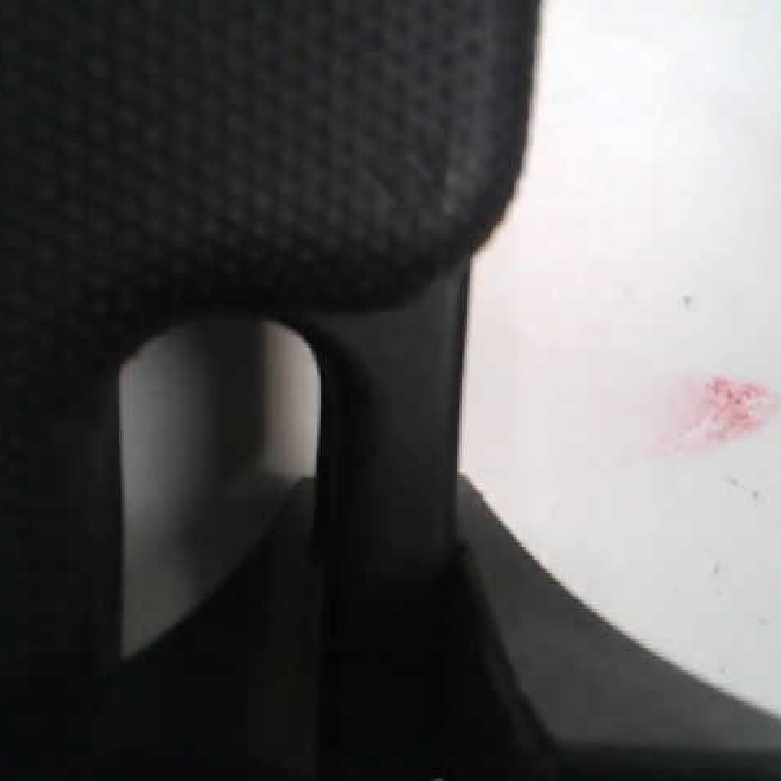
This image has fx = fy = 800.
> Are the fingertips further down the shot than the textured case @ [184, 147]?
Yes.
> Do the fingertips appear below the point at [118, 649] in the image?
No.
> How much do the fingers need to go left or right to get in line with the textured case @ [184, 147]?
Left by 0.6 inches.
